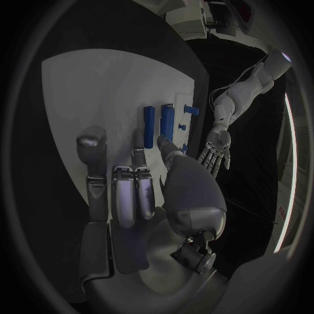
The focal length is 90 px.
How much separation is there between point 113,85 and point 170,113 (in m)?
0.100

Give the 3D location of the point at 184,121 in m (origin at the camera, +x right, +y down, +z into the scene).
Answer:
(0.102, -0.096, 0.282)

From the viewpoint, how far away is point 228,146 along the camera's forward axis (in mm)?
260

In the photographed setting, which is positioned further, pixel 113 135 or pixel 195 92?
pixel 195 92

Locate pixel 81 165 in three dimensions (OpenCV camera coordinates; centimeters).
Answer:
(-8.6, 0.8, 8.1)

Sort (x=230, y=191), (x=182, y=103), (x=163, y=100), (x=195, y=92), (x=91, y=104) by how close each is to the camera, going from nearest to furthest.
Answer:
1. (x=91, y=104)
2. (x=163, y=100)
3. (x=182, y=103)
4. (x=195, y=92)
5. (x=230, y=191)

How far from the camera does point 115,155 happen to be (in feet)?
0.394

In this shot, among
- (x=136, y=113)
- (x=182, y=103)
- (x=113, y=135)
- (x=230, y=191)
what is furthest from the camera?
(x=230, y=191)

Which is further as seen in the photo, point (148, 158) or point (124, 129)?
point (148, 158)

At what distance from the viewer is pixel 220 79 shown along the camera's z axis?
2.451 feet

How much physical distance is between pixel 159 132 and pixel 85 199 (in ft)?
0.503

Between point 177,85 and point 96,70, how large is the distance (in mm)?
187

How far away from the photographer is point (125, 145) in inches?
5.08

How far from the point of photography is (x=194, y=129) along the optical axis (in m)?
0.428

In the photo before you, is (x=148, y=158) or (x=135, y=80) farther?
(x=148, y=158)

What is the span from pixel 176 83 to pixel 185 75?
0.074 meters

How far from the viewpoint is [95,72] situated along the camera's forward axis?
0.212 ft

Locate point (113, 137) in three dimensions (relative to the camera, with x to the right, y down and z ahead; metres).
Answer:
(-0.056, -0.021, 0.108)

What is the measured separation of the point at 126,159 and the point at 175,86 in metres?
0.179

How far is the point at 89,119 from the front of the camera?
0.078 m

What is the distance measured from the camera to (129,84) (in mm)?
102

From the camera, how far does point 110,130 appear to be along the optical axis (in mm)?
102

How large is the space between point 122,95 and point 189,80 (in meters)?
0.255
